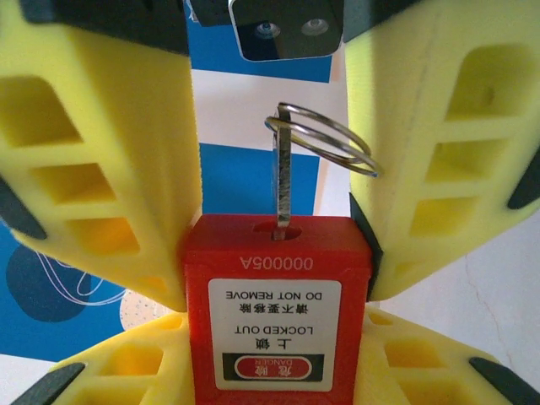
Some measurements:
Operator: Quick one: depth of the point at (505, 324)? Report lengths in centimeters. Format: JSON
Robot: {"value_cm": 24.7}
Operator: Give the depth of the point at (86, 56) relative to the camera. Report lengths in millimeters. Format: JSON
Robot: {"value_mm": 38}
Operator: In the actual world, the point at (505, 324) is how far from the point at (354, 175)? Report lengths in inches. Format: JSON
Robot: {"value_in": 9.9}
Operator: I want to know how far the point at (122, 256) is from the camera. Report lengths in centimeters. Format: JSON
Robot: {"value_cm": 6.3}
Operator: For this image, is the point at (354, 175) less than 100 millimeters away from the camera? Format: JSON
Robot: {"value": true}
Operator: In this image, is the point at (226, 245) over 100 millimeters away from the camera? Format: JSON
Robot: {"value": false}
